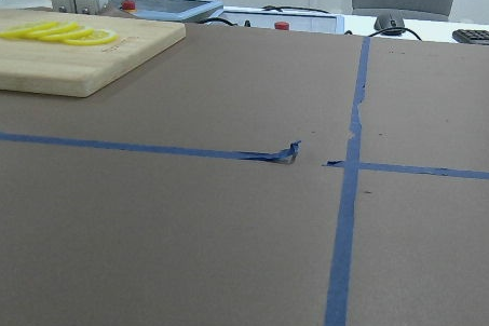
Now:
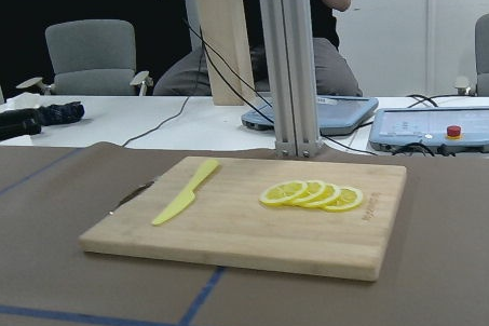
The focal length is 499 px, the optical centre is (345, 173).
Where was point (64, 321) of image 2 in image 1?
out of view
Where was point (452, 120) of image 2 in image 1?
[289, 22]
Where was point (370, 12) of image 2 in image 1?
out of view
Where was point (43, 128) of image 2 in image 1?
out of view
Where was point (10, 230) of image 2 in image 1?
out of view
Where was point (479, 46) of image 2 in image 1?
out of view
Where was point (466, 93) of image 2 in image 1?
hidden
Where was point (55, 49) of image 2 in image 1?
out of view
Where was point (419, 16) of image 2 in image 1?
out of view
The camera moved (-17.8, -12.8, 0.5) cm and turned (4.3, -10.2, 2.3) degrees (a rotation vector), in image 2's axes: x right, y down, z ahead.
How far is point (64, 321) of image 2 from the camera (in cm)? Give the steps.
In image 1: out of view, so can't triangulate
Estimated depth ~ 44.6 cm
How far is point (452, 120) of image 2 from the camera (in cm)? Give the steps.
In image 1: (289, 22)
Lens distortion: small
With the camera's turn undone = (289, 22) rotated by (-4.3, 10.2, -2.3) degrees = (373, 63)
Shift in x = 373 - 452 = -79 px
Pixels from centre = 373 - 345 = 28 px
Depth = (focal length * move right - pixels from centre * move ahead) / shift = (499 * (-17.8) - 28 * 0.5) / (-79) = (-8882.2 - 14) / (-79) = -8896.2 / (-79) = 112.6 cm
